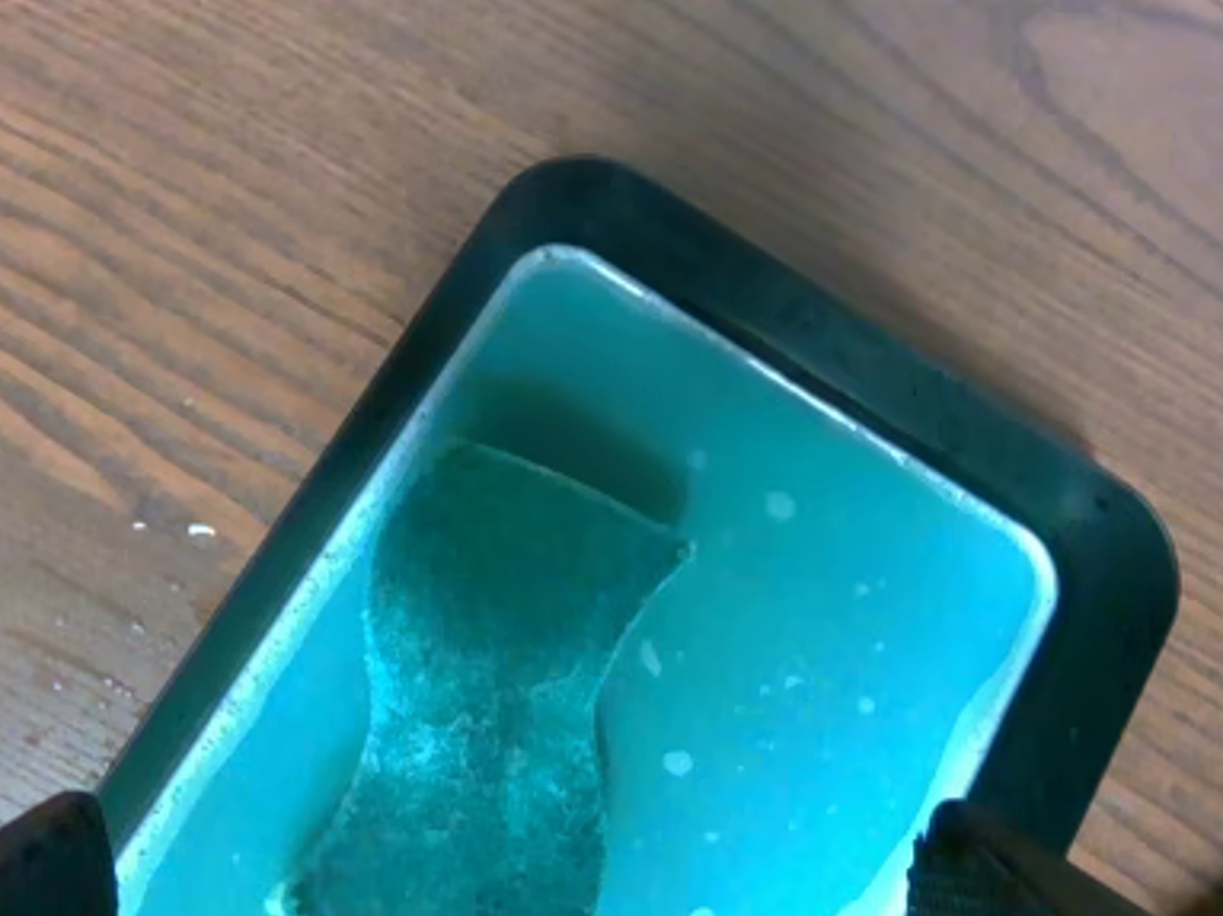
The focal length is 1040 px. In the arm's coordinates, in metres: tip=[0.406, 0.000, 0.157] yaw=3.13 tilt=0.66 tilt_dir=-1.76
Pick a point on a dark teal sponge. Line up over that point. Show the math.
Dark teal sponge: at (483, 706)
Where the gripper would land: (426, 755)
Offset right in the image ≈ 0.013 m
Offset up in the image ≈ 0.010 m
Image right, in the arm's axes = (cos(yaw), sin(yaw)) = (cos(3.13), sin(3.13)) = (-1.000, 0.012)
Image up, in the arm's axes = (-sin(yaw), cos(yaw)) = (-0.012, -1.000)
Move = offset right · image right + offset up · image up = 0.013 · (-1.000, 0.012) + 0.010 · (-0.012, -1.000) = (-0.013, -0.010) m
New position = tip + move = (0.406, 0.000) + (-0.013, -0.010) = (0.393, -0.010) m
Distance to move = √((-0.013)² + (-0.010)²) = 0.016 m
Already lined up (within 0.02 m)? 0.016 < 0.02, so yes
